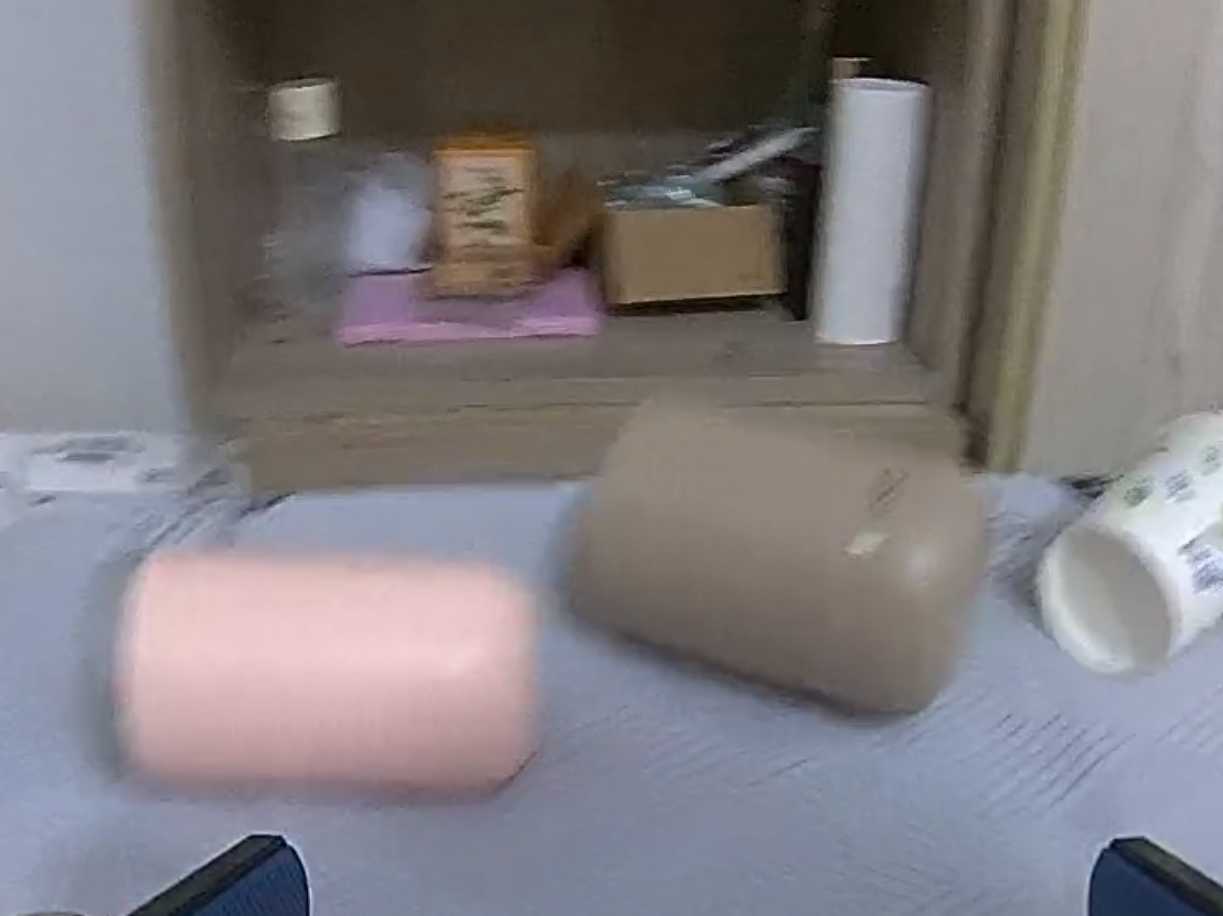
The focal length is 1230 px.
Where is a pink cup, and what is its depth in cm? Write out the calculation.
Location: (325, 675)
Endpoints: (302, 793), (312, 554)
Size in the image = √((312 - 302)² + (793 - 554)²) = 239 px
Real size ≈ 6.1 cm
Distance from the camera = focal length · real size / size in the image = 1230 · 6.1 / 239 = 31.4 cm
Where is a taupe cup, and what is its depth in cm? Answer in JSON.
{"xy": [779, 554], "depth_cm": 32.1}
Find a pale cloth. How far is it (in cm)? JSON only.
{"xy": [753, 892], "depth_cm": 29.2}
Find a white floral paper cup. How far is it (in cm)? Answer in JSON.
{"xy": [1181, 541], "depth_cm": 35.0}
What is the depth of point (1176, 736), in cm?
34.8
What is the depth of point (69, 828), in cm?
28.9
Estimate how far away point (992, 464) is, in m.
0.743
